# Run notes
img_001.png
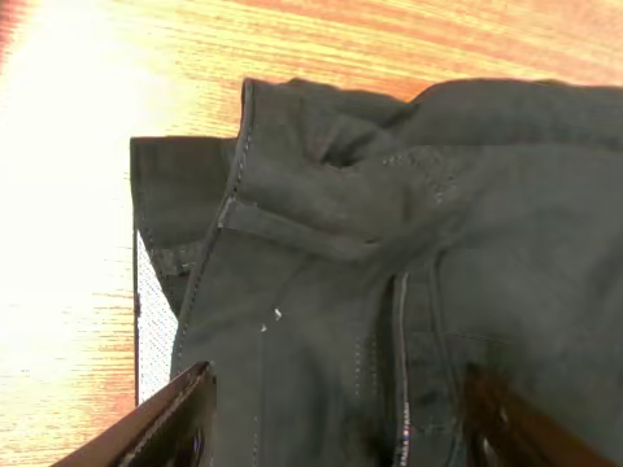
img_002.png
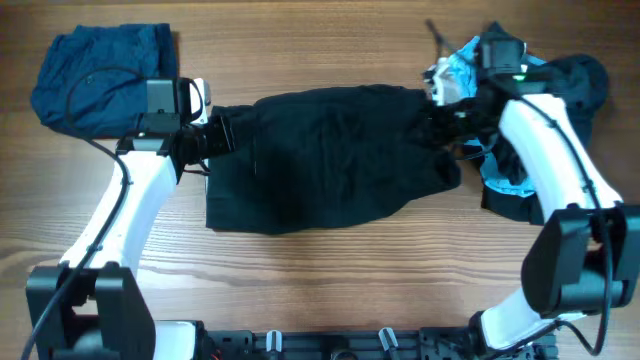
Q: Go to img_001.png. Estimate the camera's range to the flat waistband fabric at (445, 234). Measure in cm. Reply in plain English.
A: Seen from the camera, the flat waistband fabric at (445, 234) lies at a depth of 22cm.
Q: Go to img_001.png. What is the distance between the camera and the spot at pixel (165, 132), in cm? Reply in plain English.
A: Relative to the camera, the spot at pixel (165, 132) sits at a depth of 19cm.
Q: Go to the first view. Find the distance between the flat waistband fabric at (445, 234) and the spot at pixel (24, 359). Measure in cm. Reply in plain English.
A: The estimated distance from the spot at pixel (24, 359) to the flat waistband fabric at (445, 234) is 20cm.
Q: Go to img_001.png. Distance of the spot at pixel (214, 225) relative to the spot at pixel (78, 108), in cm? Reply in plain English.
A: The Euclidean distance from the spot at pixel (78, 108) to the spot at pixel (214, 225) measures 8cm.
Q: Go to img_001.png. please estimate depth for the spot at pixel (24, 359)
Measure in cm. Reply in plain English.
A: The spot at pixel (24, 359) appears at a camera distance of 18cm.
